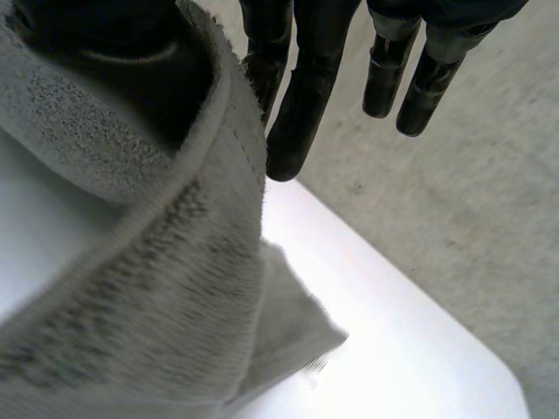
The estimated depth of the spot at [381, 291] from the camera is 0.58 m.
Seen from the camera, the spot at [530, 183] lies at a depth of 0.57 m.
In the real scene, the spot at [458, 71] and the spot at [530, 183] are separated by 0.23 m, point to point.
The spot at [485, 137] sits 0.59 m from the camera.
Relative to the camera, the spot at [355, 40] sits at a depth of 0.66 m.
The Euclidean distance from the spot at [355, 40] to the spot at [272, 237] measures 0.42 m.
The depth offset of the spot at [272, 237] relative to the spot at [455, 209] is -0.11 m.
